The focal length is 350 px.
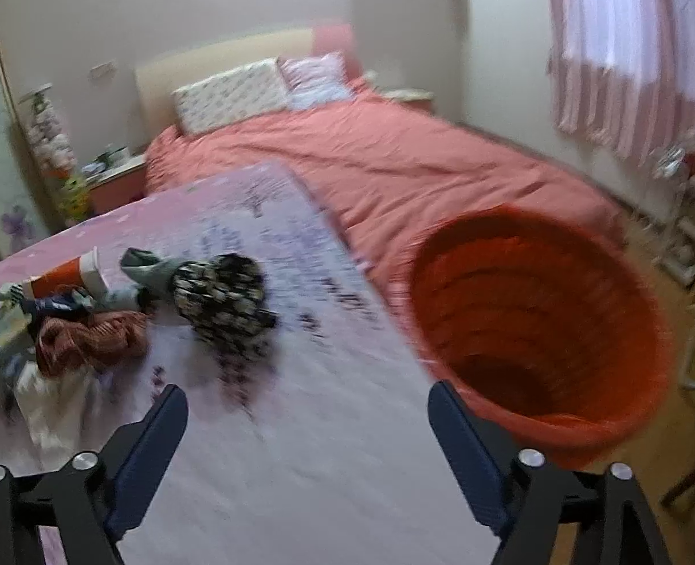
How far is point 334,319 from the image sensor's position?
24.8 centimetres

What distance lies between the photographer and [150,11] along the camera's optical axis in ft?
4.735

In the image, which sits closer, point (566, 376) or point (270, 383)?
point (270, 383)

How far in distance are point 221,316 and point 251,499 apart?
118mm

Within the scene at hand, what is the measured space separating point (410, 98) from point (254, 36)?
111.6 cm

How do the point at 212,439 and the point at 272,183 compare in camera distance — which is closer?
the point at 212,439

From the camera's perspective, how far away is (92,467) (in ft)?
0.185

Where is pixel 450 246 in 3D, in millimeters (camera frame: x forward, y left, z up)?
(359, -108, 38)

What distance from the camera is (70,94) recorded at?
4.799 feet

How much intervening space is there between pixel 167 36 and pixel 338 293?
231.5cm

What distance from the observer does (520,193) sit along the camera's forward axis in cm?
91.5

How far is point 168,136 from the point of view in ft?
5.616

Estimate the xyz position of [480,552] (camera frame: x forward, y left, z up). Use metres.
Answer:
(0.120, -0.067, -0.124)

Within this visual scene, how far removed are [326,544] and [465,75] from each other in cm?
338.3

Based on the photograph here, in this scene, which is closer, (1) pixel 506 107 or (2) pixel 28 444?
(2) pixel 28 444

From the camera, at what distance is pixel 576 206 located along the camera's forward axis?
86.0cm

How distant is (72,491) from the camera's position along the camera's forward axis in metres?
0.047

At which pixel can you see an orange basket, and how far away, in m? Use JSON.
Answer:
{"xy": [539, 322], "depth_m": 0.396}
